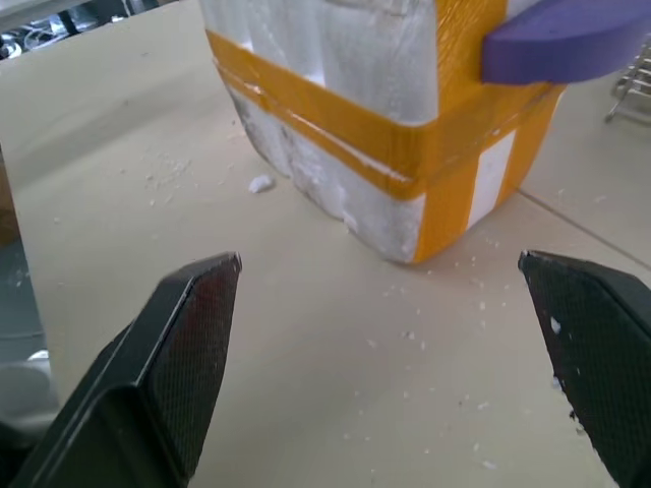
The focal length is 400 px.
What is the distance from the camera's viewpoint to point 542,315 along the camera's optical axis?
0.09m

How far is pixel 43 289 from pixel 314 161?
0.27 meters

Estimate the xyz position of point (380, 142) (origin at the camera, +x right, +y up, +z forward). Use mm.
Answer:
(32, 53, 210)

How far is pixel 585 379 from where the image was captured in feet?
0.24

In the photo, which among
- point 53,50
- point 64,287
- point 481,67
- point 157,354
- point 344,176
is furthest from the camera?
point 53,50

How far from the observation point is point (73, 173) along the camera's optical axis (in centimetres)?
45.4

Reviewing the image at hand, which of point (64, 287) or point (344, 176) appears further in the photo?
point (64, 287)

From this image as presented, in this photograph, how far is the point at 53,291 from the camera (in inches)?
13.79

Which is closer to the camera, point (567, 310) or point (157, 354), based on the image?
point (157, 354)

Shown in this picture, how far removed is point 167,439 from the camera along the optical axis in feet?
0.20

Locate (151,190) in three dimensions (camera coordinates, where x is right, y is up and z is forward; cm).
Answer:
(-17.5, 5.4, 41.3)

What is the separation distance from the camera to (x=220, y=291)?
0.283 feet

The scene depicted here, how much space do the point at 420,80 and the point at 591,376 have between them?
13.6 cm

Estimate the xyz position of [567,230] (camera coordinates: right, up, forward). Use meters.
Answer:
(0.193, 0.010, 0.312)

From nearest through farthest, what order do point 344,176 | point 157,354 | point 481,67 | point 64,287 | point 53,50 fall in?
point 157,354 < point 481,67 < point 344,176 < point 64,287 < point 53,50

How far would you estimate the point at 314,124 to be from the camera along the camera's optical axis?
0.26 metres

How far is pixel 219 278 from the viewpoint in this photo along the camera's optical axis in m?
0.09

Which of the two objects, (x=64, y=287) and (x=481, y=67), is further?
(x=64, y=287)

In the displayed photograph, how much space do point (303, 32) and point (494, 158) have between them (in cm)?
14.0

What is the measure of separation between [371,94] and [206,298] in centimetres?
14.9

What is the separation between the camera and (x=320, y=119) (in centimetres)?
24.8

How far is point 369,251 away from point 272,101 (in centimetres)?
13.7
